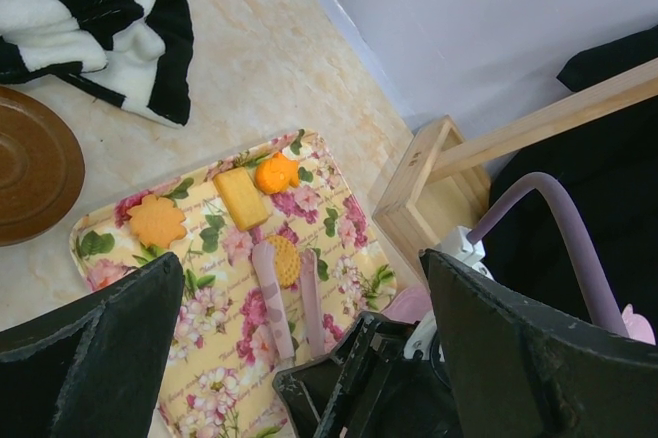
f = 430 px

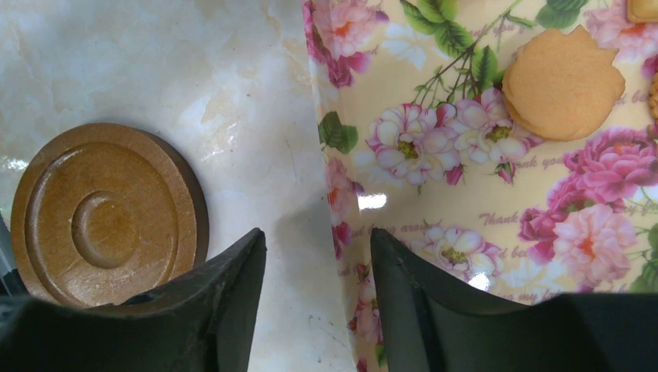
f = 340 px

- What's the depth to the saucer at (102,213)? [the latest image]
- 17.4 cm
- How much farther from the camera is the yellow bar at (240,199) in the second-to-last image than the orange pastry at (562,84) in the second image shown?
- 26.6 cm
